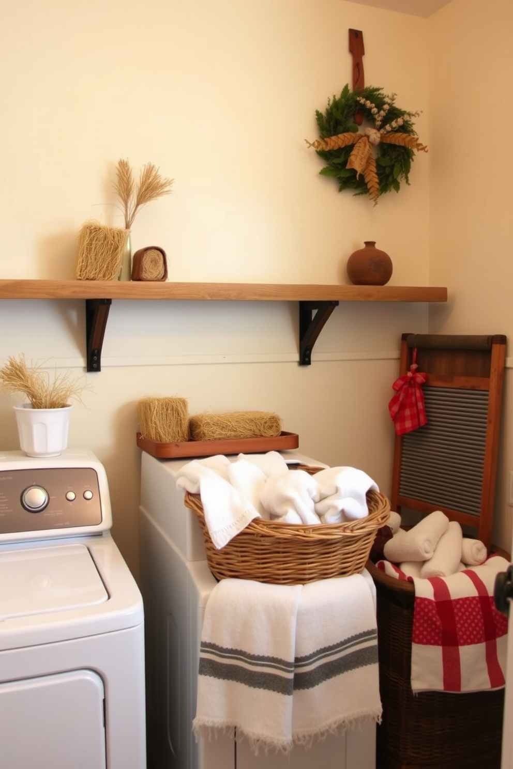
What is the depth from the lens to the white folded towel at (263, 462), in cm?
176.4
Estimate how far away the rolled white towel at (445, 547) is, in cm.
187.8
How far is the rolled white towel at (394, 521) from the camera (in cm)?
215.0
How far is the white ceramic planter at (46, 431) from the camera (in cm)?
182.3
